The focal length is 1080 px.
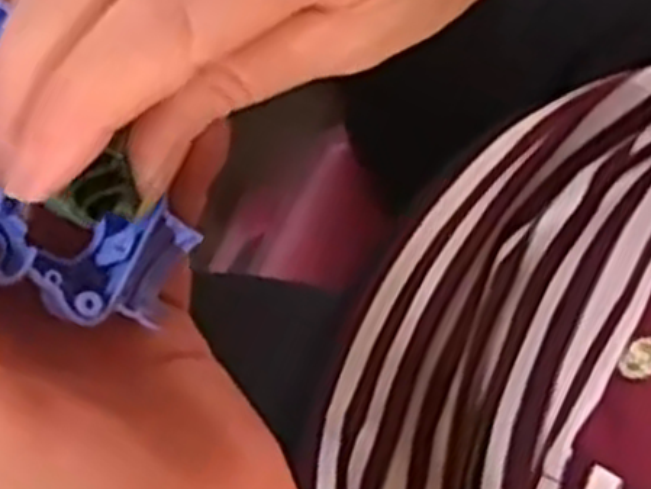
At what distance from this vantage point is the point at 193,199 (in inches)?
9.52

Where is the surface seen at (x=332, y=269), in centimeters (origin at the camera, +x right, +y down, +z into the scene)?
(0.2, 1.1, 51.6)

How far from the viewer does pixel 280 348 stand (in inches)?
19.36

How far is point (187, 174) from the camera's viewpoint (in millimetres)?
241

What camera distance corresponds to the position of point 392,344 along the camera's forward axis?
0.345 metres

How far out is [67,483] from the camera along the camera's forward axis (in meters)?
0.185

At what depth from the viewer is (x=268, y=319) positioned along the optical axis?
49.6cm

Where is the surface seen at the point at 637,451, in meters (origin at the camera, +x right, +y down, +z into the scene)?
(0.061, 0.040, 0.227)

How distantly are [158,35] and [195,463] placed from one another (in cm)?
8.1

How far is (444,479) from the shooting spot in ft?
1.067

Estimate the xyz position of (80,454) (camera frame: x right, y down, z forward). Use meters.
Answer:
(-0.043, 0.036, 0.189)

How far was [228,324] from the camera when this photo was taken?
1.613 ft

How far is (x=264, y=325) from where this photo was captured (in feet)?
1.624
